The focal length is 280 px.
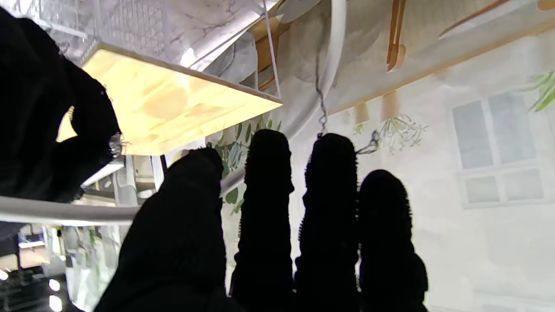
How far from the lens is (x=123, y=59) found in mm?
235

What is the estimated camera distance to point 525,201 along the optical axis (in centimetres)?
35.8

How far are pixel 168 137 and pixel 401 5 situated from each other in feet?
1.602

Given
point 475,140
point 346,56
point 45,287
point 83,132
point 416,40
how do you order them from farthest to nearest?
point 45,287 → point 346,56 → point 416,40 → point 475,140 → point 83,132

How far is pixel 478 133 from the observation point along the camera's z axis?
0.405 meters

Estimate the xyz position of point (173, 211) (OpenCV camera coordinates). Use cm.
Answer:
(-2.7, 1.4, 6.9)

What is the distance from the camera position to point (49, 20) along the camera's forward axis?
40.8 cm

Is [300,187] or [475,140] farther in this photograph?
[300,187]

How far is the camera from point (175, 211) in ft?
0.226

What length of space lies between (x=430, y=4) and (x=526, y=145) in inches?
11.11

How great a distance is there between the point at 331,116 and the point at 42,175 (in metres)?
0.546

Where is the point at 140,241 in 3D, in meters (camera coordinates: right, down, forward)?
(-0.032, 0.020, 0.062)

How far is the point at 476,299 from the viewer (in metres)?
0.374

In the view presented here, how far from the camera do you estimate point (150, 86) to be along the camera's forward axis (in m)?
0.292

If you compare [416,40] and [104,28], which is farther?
[416,40]

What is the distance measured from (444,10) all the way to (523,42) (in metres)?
0.134

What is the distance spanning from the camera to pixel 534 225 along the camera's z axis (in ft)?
1.142

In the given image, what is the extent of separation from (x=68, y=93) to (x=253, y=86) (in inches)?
29.78

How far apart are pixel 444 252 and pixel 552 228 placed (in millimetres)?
125

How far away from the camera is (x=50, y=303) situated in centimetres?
501.2

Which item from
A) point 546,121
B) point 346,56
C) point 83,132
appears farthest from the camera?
point 346,56

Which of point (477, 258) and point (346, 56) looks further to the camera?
point (346, 56)

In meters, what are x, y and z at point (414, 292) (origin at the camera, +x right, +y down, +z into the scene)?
(0.043, 0.043, 0.087)
